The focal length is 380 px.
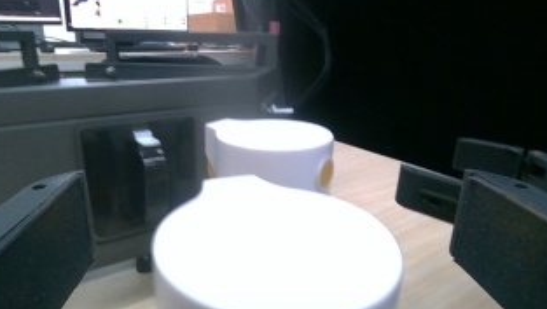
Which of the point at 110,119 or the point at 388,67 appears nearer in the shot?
the point at 110,119

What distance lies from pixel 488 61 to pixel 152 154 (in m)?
1.281

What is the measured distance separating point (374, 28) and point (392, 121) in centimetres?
35.8

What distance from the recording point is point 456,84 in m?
1.317

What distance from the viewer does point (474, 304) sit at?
0.827 feet

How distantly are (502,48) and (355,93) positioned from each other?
535mm

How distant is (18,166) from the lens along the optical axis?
0.626 ft

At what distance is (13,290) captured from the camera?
0.061 metres

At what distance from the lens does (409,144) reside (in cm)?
148.8

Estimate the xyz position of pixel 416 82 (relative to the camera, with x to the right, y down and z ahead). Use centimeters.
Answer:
(50.7, -25.6, 142.1)

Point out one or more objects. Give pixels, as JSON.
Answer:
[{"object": "white lid", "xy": [276, 245]}]

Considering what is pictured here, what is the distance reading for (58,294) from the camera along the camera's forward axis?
0.249 feet

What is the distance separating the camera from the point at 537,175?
25.0 centimetres

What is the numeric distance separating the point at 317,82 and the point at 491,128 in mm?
689

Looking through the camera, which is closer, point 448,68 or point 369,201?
point 369,201

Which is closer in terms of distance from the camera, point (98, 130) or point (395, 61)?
point (98, 130)

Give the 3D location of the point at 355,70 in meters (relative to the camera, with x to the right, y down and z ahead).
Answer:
(0.327, -0.339, 1.585)

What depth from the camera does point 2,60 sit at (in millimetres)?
1314
